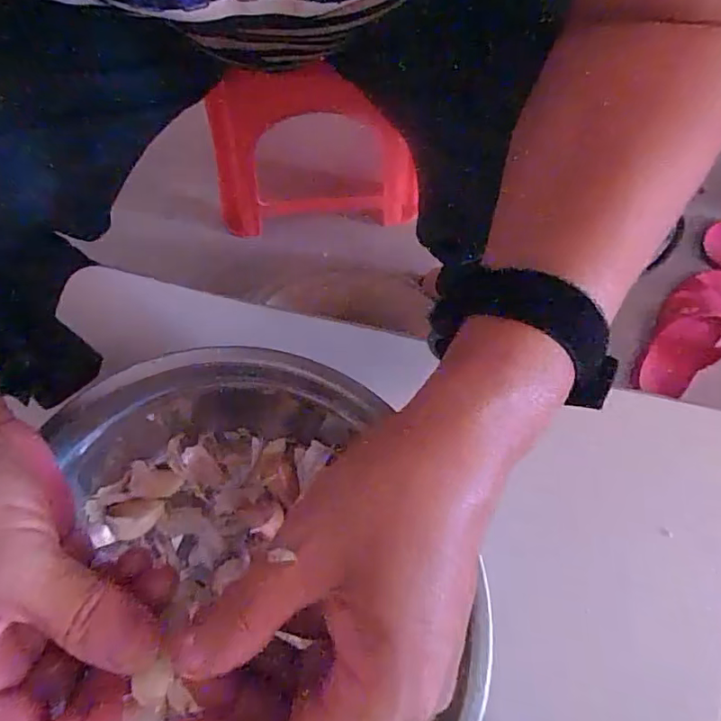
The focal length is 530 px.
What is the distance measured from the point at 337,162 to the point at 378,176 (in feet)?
0.187

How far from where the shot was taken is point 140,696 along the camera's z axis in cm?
17.4

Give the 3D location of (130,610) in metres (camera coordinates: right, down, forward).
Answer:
(-0.079, 0.085, 0.183)

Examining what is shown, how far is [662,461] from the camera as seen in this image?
0.360m

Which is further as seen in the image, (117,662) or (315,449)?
(315,449)

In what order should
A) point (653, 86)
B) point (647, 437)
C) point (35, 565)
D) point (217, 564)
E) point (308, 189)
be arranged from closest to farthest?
point (35, 565) → point (653, 86) → point (217, 564) → point (647, 437) → point (308, 189)

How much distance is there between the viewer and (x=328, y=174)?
2.192 ft

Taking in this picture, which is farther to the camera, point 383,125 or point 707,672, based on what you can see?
point 383,125

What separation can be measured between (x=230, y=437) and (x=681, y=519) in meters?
0.276

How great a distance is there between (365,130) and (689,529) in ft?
1.658

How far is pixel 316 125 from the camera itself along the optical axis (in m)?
0.608

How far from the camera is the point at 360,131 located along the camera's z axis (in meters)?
0.622

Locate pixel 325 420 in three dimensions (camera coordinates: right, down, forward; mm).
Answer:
(-20, 32, 295)

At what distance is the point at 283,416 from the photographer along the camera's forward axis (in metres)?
0.302

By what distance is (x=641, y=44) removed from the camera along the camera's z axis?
20.8cm

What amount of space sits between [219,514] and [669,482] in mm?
278

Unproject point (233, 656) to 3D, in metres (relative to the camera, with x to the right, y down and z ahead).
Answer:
(-0.039, 0.088, 0.164)

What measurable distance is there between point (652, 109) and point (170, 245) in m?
0.742

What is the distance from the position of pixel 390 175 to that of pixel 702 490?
49.5 cm

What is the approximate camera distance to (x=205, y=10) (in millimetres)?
238

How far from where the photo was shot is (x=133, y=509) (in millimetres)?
284

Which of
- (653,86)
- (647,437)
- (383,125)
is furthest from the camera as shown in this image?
(383,125)

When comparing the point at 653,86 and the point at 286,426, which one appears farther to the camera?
the point at 286,426
